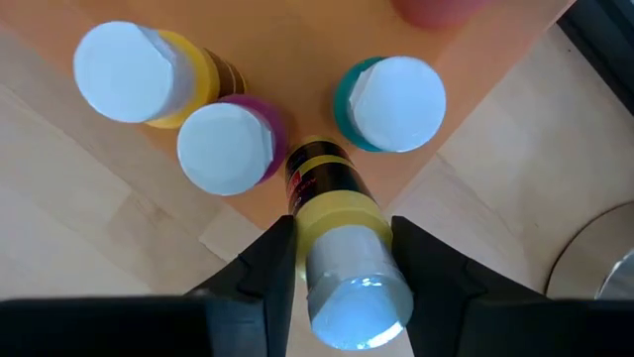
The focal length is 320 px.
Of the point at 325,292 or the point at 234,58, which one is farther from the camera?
the point at 234,58

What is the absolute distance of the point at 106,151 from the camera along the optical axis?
190mm

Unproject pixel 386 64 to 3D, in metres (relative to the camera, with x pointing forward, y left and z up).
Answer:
(0.088, -0.020, 0.030)

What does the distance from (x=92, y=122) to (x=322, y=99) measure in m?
0.135

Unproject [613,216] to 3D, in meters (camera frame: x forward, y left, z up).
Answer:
(0.202, -0.189, -0.026)

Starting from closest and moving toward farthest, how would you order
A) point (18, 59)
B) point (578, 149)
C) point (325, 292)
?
point (325, 292)
point (18, 59)
point (578, 149)

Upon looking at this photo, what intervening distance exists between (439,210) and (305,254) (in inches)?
5.45

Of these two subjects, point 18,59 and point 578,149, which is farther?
point 578,149

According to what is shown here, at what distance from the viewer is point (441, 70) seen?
187 millimetres

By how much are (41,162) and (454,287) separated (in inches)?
9.09

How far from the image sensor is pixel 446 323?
67 millimetres

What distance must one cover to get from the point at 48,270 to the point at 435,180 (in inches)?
9.94

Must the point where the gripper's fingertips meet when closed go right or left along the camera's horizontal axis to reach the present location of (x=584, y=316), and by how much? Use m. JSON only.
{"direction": "right", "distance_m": 0.020}

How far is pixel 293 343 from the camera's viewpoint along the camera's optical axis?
22.2cm

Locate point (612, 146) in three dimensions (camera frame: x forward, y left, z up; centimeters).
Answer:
(20.0, -18.7, 1.9)

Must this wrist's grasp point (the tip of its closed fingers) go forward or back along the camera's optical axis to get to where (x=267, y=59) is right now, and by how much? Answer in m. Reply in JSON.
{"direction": "forward", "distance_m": 0.074}

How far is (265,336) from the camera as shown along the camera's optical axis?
0.205ft

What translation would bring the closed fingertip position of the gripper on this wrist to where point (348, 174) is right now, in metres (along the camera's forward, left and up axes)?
(0.010, -0.002, 0.019)

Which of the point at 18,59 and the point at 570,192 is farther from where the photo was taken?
the point at 570,192

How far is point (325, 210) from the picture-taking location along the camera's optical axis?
9.8 centimetres

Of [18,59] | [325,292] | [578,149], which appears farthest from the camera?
[578,149]

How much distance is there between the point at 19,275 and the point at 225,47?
0.640 feet

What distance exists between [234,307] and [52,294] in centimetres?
23.4

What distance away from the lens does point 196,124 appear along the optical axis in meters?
0.092

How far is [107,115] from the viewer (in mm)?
90

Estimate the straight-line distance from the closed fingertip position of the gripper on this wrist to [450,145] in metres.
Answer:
0.120

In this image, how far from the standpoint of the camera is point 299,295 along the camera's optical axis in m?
0.214
